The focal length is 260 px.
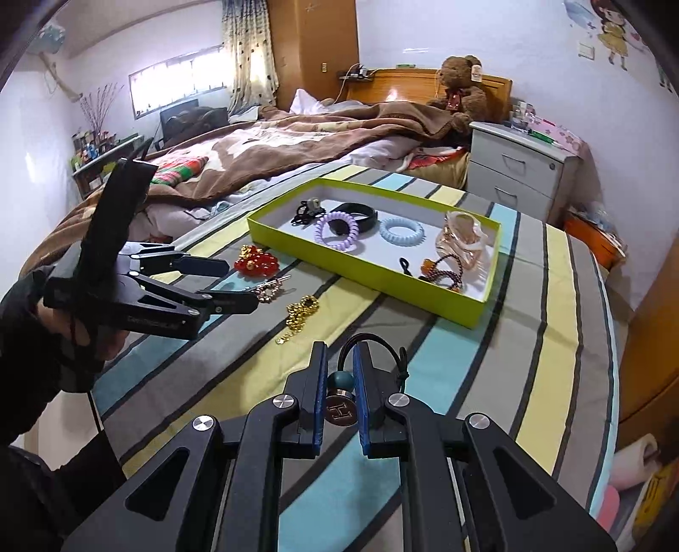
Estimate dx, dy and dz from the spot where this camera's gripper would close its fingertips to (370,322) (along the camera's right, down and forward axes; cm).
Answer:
(2.7, -0.5, 9.1)

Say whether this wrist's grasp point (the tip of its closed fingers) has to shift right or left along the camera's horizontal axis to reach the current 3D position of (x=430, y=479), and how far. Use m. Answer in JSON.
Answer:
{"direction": "right", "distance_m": 0.019}

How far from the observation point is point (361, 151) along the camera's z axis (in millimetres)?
737

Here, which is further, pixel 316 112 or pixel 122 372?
pixel 316 112

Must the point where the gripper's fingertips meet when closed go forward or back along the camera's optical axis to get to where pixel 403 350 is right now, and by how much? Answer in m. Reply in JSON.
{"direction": "forward", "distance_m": 0.066}

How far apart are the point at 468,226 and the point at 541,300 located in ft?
0.39

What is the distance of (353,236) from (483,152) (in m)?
0.88

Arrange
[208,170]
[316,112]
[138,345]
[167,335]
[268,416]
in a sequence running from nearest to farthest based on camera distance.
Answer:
[268,416], [167,335], [138,345], [208,170], [316,112]

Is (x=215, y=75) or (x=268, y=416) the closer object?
(x=268, y=416)

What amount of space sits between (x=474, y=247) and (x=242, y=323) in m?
0.23

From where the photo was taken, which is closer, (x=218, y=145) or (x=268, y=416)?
(x=268, y=416)

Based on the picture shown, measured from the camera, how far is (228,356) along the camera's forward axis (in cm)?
20.0

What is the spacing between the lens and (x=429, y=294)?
208 mm

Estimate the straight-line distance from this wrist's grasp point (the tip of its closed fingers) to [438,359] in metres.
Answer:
0.10

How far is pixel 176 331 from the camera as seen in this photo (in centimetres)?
13.8

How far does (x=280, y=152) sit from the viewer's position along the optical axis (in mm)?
776

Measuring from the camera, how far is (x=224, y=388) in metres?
0.18

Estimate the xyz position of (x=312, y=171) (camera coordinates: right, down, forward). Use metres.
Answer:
(-0.053, -0.237, 0.510)

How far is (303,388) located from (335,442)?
0.09 meters

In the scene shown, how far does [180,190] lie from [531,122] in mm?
1400

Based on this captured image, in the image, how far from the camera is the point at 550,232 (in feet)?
1.05

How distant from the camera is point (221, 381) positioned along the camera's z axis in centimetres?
18.2

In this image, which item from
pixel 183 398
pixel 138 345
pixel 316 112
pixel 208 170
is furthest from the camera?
pixel 316 112

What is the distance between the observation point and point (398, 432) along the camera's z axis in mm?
65

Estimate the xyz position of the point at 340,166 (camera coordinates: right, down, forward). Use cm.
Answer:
(0.5, -26.0, 53.1)

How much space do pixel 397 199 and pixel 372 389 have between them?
1.001 ft

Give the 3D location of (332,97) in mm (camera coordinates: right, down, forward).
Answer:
(-49, -1613, 1826)
